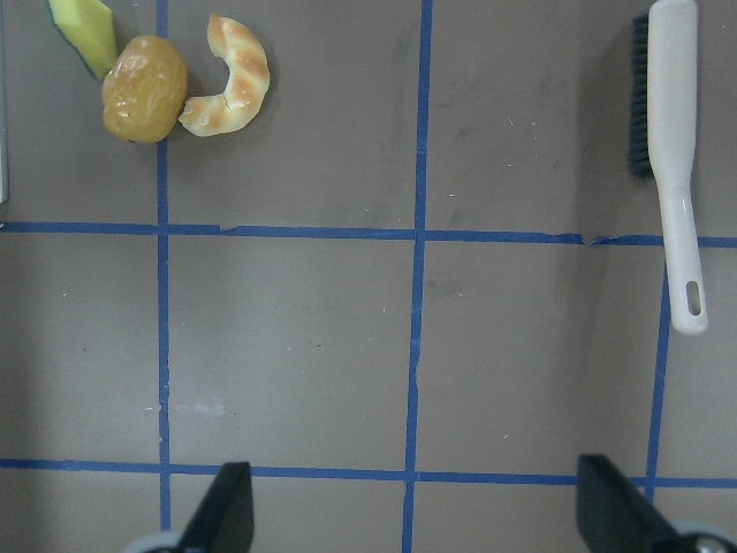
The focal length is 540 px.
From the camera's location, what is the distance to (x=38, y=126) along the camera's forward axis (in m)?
0.498

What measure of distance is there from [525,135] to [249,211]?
0.872 ft

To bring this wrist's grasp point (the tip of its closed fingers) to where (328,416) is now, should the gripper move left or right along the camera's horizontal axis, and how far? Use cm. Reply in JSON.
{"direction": "left", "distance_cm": 5.2}

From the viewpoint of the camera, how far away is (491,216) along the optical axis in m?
0.500

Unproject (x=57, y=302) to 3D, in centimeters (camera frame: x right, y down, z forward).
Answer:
(-30.2, 2.3, 51.5)

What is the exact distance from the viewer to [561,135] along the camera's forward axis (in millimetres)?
491

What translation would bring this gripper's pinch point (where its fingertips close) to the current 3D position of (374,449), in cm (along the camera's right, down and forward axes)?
(-0.7, 11.1, 36.6)

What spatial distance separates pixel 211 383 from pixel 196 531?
0.429m

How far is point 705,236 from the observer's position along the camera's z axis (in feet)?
1.636

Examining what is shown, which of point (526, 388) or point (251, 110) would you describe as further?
point (526, 388)

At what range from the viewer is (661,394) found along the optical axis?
1.693 feet

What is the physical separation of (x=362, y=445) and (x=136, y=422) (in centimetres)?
22.4

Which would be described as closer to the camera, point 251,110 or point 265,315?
point 251,110

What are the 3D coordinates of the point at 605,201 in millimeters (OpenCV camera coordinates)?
(219, -72, 497)

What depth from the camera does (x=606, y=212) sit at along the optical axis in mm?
498

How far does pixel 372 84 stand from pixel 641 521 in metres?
0.444

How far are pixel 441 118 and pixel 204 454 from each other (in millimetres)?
397

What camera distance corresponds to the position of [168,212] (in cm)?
50.5

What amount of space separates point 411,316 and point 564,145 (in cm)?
21.2

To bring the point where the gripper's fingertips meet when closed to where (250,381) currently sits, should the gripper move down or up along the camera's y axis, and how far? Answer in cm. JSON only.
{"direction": "down", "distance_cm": 4.3}

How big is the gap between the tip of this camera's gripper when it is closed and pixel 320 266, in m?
0.359

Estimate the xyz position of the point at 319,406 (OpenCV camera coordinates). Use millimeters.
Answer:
(-49, 124, 522)

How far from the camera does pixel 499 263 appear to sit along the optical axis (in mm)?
504

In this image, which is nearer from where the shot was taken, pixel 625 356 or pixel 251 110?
pixel 251 110

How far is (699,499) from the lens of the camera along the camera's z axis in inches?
20.76
